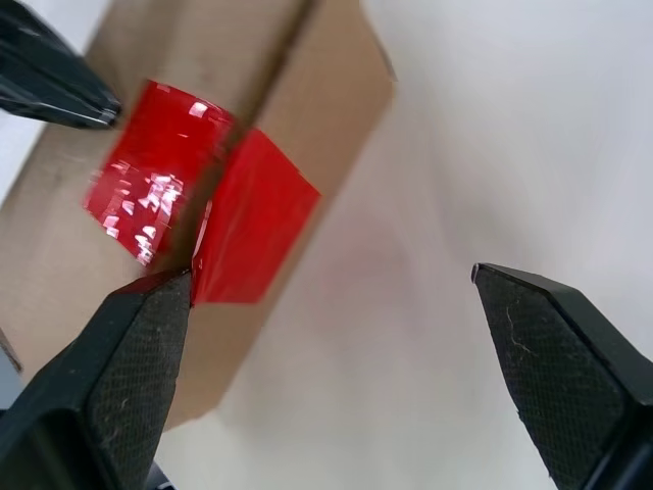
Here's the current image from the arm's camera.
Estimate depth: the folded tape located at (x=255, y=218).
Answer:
The distance from the camera to the folded tape located at (x=255, y=218) is 112 mm.
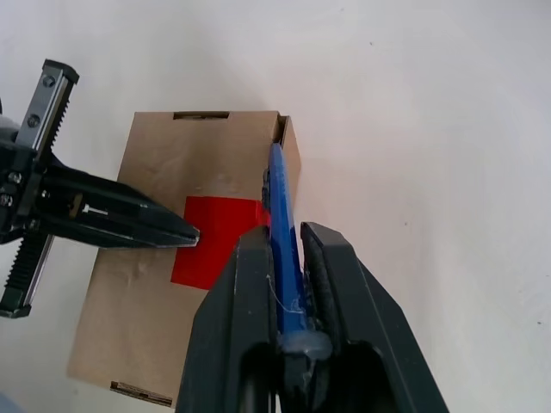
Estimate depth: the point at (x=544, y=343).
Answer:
The distance from the camera to the point at (x=544, y=343) is 172 mm.
